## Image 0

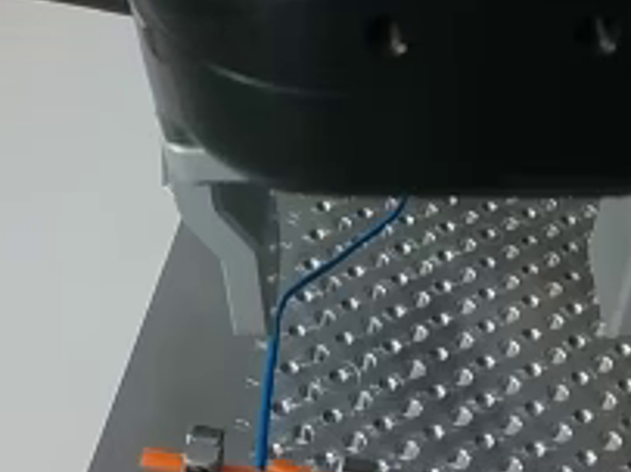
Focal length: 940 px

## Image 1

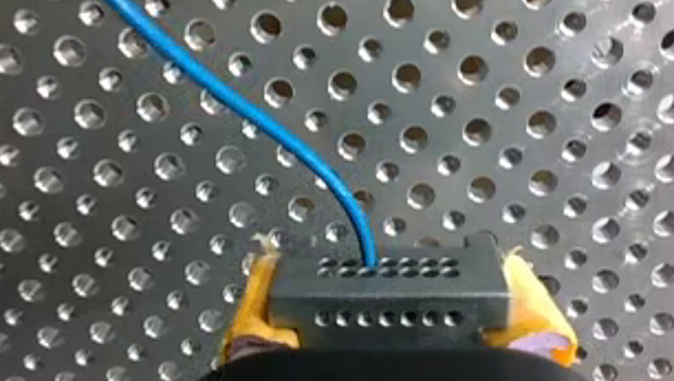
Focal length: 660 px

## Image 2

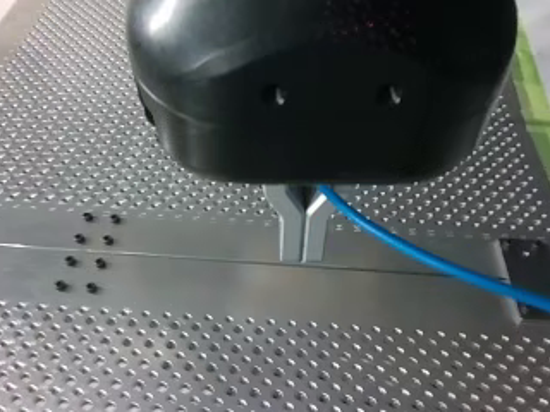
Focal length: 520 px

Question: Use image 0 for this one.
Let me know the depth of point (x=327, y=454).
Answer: 35.2 centimeters.

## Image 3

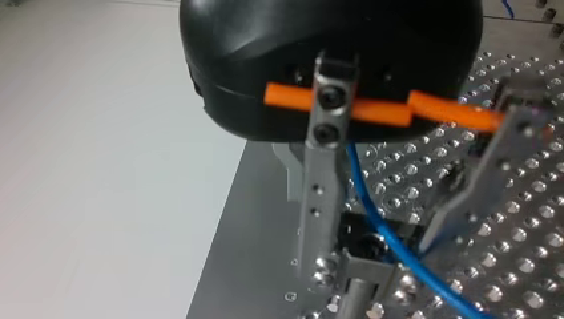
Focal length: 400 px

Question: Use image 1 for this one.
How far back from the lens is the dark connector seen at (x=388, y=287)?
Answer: 11.1 centimeters.

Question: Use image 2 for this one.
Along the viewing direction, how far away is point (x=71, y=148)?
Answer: 64.5 centimeters.

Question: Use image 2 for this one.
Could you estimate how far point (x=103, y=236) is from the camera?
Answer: 55.4 centimeters.

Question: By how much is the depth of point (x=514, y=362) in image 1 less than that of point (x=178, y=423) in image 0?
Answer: 27.5 centimeters.

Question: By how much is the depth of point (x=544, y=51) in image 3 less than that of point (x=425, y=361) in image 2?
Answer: 11.2 centimeters.

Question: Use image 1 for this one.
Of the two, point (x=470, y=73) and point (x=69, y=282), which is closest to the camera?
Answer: Point (x=470, y=73).

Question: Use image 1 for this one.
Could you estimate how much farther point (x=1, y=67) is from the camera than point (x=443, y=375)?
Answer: 13.2 centimeters.

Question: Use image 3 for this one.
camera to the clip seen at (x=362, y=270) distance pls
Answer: 9.0 centimeters.

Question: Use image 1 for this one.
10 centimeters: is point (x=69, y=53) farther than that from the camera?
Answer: Yes.

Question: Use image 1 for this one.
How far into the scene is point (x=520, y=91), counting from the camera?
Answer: 20.2 centimeters.

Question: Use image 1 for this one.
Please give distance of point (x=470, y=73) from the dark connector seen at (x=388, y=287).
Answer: 11.7 centimeters.

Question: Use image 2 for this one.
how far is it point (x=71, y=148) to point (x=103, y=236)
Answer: 15.4 centimeters.

